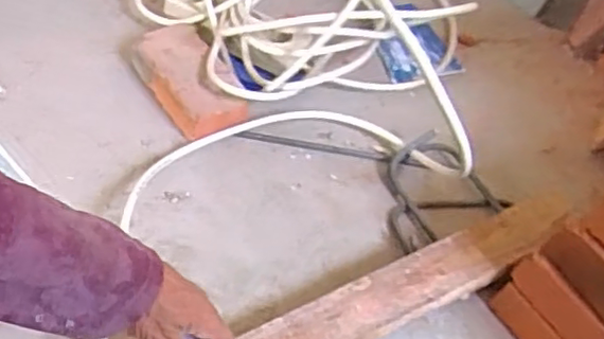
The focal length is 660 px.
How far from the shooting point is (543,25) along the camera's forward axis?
3.570 feet

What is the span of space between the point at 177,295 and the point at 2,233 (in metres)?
0.156

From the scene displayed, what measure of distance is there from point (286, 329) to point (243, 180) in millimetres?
213

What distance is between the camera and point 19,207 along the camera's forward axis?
40.8 cm

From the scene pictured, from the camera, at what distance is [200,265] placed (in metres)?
0.691

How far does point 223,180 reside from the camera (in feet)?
2.524

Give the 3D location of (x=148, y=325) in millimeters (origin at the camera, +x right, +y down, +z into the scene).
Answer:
(-117, 119, 487)

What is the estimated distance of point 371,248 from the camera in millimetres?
749

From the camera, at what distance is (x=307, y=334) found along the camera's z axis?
2.053 feet

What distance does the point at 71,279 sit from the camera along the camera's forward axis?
17.37 inches

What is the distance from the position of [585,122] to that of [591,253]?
0.375m

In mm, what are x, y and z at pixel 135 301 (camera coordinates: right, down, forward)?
(-125, 99, 479)

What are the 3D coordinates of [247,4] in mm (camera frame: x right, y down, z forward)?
(-75, -207, 860)

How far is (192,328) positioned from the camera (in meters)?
0.512

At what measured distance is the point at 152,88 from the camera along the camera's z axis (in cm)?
81.0
